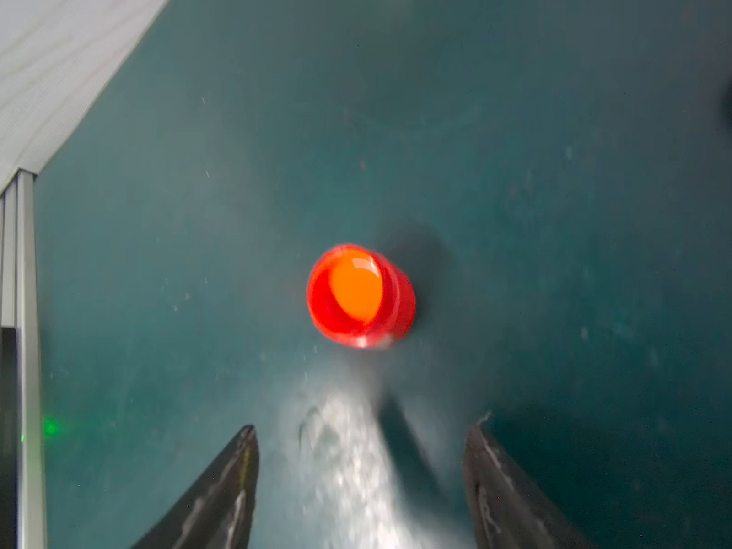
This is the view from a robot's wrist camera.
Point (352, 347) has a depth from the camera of 14.0 cm.
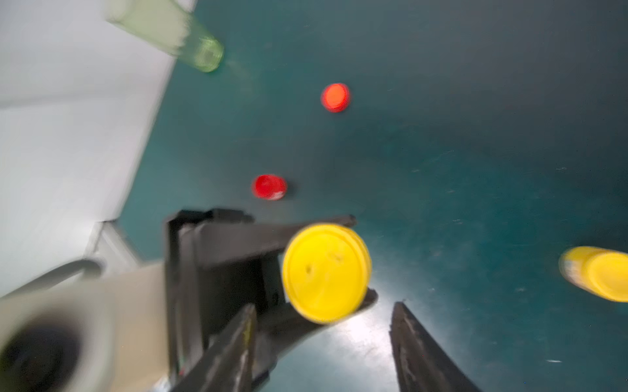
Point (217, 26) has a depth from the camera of 43.8 cm.
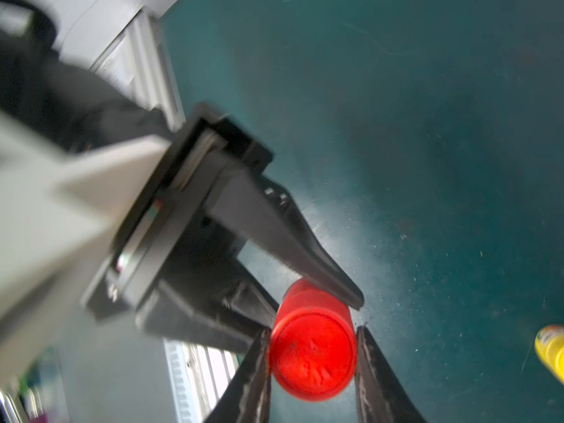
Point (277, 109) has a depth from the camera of 34.2 cm.
